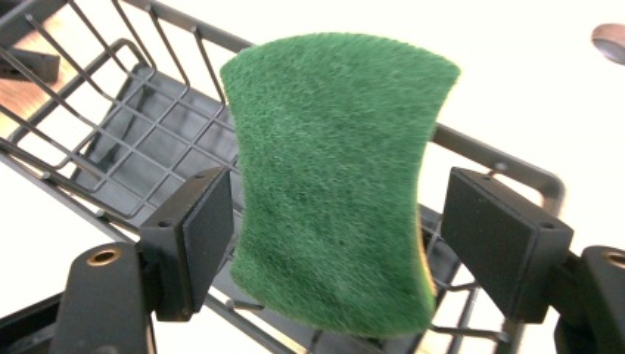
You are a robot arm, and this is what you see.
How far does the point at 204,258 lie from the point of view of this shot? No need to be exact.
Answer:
Roughly 8 centimetres.
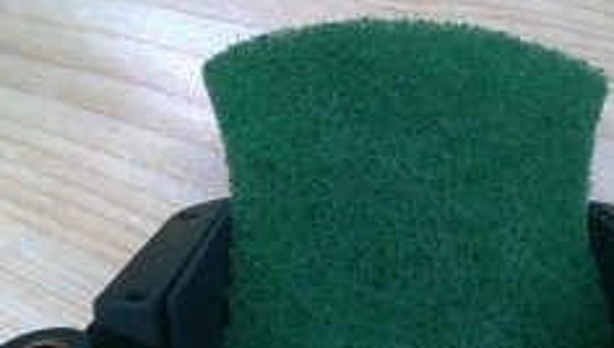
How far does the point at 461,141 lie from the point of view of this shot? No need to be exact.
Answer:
Roughly 8 centimetres.
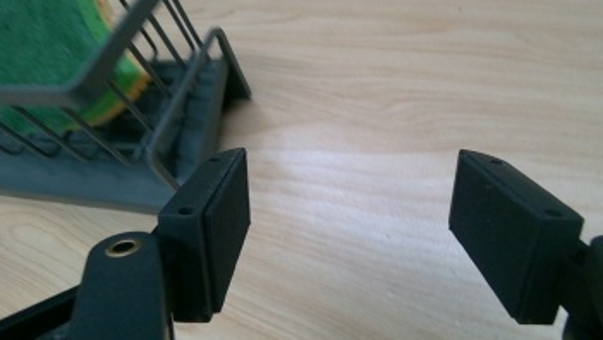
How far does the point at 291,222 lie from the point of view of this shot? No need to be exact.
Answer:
Roughly 20 centimetres.
